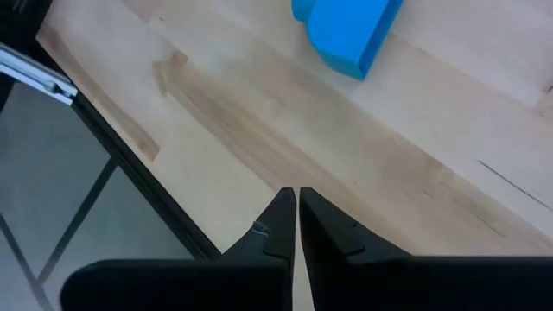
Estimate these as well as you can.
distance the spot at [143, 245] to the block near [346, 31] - 23.6 cm
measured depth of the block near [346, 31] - 14.7 cm
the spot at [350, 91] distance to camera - 17.4 cm
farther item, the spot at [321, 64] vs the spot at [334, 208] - The spot at [321, 64]
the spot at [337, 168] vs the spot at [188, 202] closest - The spot at [337, 168]
